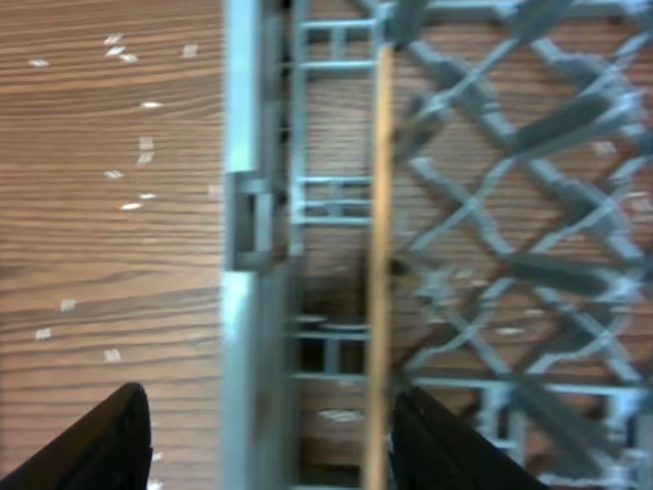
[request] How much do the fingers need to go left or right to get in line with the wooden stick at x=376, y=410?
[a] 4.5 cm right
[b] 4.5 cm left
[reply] [a] 4.5 cm right
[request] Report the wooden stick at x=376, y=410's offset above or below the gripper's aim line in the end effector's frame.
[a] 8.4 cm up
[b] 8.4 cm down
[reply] [b] 8.4 cm down
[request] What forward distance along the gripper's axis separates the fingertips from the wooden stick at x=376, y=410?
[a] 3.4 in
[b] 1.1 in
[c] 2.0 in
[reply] [a] 3.4 in
